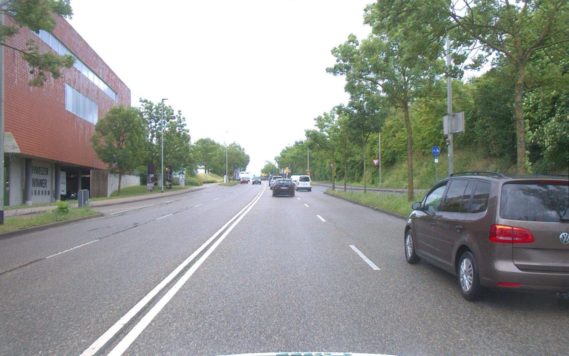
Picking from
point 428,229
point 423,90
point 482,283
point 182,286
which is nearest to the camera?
point 482,283

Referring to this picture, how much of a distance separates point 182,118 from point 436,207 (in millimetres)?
54453

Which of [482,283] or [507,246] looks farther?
[482,283]

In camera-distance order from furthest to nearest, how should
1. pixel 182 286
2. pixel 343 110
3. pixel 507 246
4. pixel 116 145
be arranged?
pixel 116 145, pixel 343 110, pixel 182 286, pixel 507 246

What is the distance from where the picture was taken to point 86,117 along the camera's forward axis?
182ft

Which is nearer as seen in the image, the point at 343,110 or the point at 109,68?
the point at 343,110

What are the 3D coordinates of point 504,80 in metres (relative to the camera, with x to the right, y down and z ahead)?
(6.41, -2.67, 14.23)

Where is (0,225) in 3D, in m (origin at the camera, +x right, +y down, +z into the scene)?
(-9.39, 1.56, 15.56)

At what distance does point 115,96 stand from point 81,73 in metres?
18.6

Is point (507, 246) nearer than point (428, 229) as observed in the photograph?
Yes

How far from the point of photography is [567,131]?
2552 cm

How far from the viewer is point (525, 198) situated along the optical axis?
521cm

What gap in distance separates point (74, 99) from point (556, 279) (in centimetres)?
5341

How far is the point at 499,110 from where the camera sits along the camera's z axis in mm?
31373

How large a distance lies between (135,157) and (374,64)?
3266 cm

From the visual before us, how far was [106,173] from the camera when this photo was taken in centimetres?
5784

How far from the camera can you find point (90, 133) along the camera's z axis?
185ft

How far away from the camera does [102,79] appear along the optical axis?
62857 millimetres

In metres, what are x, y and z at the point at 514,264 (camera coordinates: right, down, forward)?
(2.43, 0.92, 5.18)

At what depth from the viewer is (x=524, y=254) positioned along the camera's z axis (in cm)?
507

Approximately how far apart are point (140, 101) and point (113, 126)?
13955mm

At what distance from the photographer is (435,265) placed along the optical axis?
309 inches

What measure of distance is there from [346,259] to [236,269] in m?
2.23
